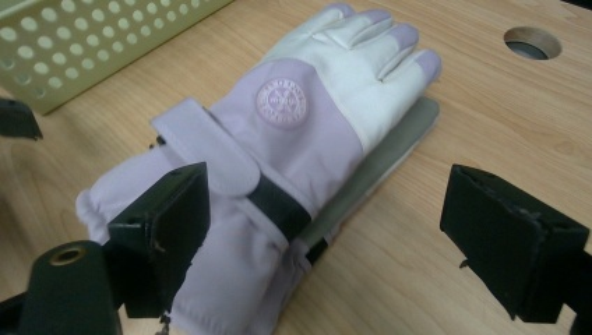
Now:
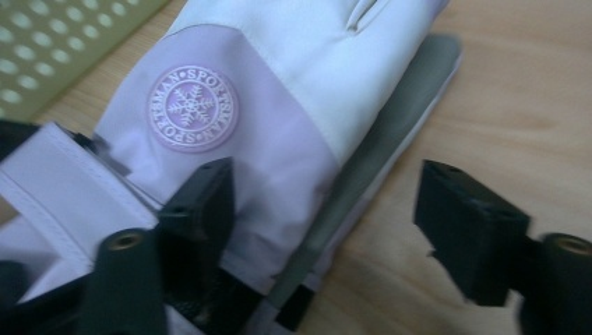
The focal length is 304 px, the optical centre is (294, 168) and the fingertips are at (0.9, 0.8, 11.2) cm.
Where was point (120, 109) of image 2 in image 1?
[234, 97]
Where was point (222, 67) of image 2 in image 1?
[302, 85]
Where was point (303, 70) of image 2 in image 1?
[348, 97]
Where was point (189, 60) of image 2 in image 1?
[285, 76]
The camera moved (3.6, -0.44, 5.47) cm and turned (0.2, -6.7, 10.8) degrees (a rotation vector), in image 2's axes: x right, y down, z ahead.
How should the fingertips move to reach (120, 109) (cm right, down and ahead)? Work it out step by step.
Match in image 1: (234, 97)
Lens distortion: small
Corrected for the turn = (234, 97) rotated by (-0.2, 6.7, -10.8) degrees = (258, 108)
Parallax in x = 258 - 120 = 138 px
Pixels from centre = 258 - 294 = -36 px
Depth = (focal length * move right - pixels from centre * move ahead) / parallax = (304 * 3.6 - (-36) * 5.47) / 138 = (1094.4 - (-196.92)) / 138 = 1291.32 / 138 = 9.4 cm
Right of the camera = (x - centre x) * depth / focal length = (120 - 294) * 9.4 / 304 = -5.4 cm
Down from the camera = (y - centre y) * depth / focal length = (109 - 168) * 9.4 / 304 = -1.8 cm
From the fingertips = (right, down, depth) - fingertips = (-5.4, -1.8, 9.4) - (0.9, 0.8, 11.2) = (-6.3, -2.6, -1.8) cm
Would the fingertips close on that exact spot? no
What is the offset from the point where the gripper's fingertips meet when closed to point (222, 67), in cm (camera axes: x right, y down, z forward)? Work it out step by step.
Match in image 1: (302, 85)
Lens distortion: small
Corrected for the turn = (302, 85) rotated by (-0.2, 6.7, -10.8) degrees = (322, 82)
Parallax in x = 322 - 222 = 100 px
Pixels from centre = 322 - 294 = 28 px
Depth = (focal length * move right - pixels from centre * move ahead) / parallax = (304 * 3.6 - 28 * 5.47) / 100 = (1094.4 - 153.16) / 100 = 941.24 / 100 = 9.4 cm
Right of the camera = (x - centre x) * depth / focal length = (222 - 294) * 9.4 / 304 = -2.2 cm
Down from the camera = (y - centre y) * depth / focal length = (67 - 168) * 9.4 / 304 = -3.1 cm
From the fingertips = (right, down, depth) - fingertips = (-2.2, -3.1, 9.4) - (0.9, 0.8, 11.2) = (-3.1, -3.9, -1.8) cm
Would the fingertips close on that exact spot? no
